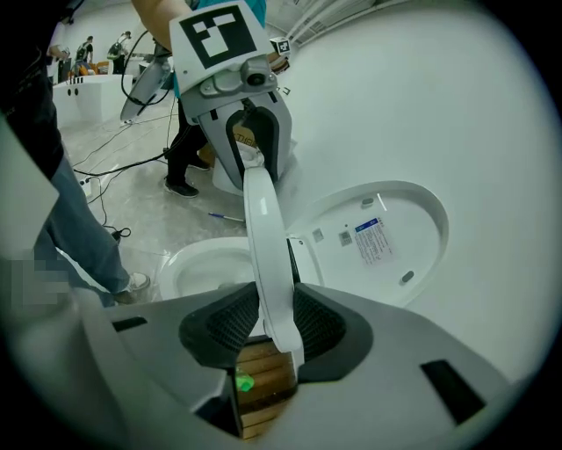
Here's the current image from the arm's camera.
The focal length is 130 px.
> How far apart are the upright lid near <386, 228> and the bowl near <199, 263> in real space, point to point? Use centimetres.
69.0 centimetres
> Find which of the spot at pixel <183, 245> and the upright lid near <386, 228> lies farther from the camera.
the spot at pixel <183, 245>
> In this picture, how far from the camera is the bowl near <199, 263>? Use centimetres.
47.9 centimetres
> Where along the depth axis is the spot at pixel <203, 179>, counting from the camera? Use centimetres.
117.7 centimetres
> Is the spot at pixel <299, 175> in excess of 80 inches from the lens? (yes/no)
no
